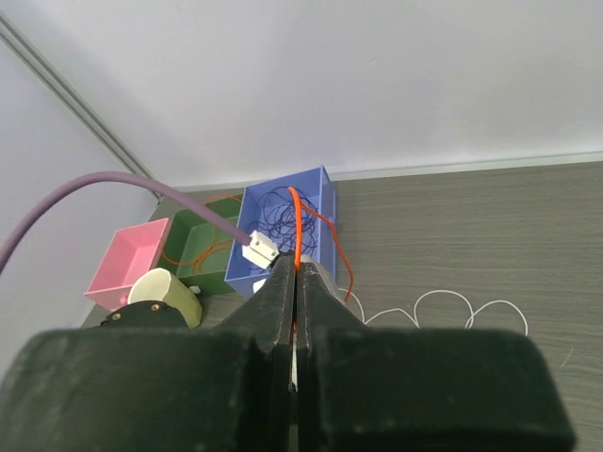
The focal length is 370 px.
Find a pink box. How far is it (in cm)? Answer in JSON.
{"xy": [135, 249], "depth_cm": 86.1}
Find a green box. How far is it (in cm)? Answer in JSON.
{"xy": [189, 239], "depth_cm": 82.0}
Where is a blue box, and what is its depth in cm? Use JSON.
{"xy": [321, 185], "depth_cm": 65.3}
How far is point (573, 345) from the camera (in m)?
0.422
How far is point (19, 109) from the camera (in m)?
0.745
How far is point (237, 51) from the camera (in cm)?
62.8
